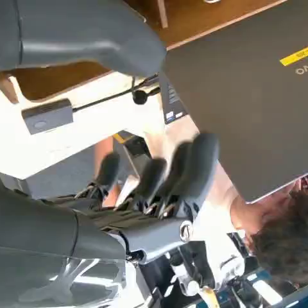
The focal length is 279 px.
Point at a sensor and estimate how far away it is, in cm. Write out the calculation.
Pixel: (46, 115)
Endpoints: (25, 122), (72, 110)
Size in the image = √((72 − 25)² + (122 − 110)²) = 49 px
True size ≈ 6.8 cm
Distance = focal length × true size ÷ size in the image = 279 × 6.8 ÷ 49 = 38.7 cm
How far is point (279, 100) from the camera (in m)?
0.354
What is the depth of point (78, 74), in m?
0.175
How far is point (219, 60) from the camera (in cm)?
39.8
